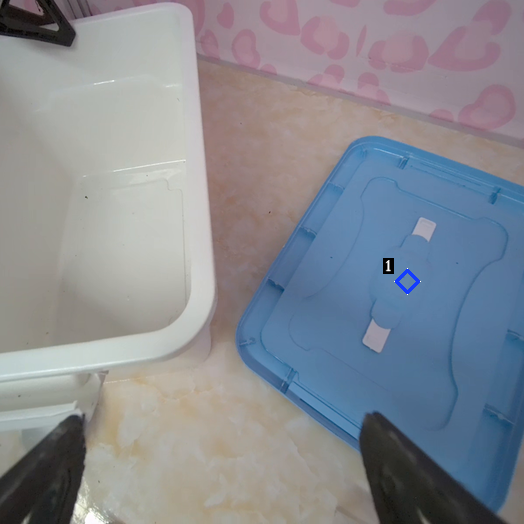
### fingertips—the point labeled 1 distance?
From the end effector fingertips to the point labeled 1 it is 30.0 centimeters.

